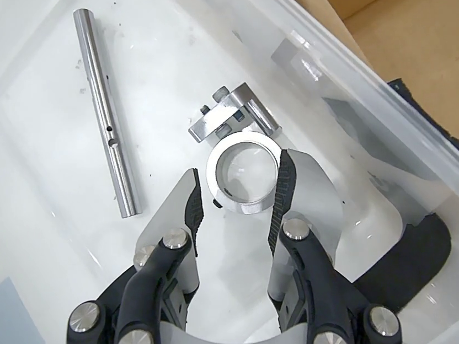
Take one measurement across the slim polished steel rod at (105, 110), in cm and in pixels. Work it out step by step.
True span ≈ 15.2 cm
Endpoints: (80, 9), (131, 215)
Apparent span = √((131 - 80)² + (215 - 9)²) = 212 px
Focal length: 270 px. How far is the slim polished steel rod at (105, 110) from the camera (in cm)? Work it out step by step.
Distance = focal length × true span / apparent span = 270 × 15.2 / 212 = 19.4 cm
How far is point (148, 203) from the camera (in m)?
0.19
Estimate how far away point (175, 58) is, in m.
0.18
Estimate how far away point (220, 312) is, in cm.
17.5
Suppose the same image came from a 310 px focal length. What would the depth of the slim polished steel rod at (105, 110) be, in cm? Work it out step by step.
Distance = focal length × true span / apparent span = 310 × 15.2 / 212 = 22.2 cm
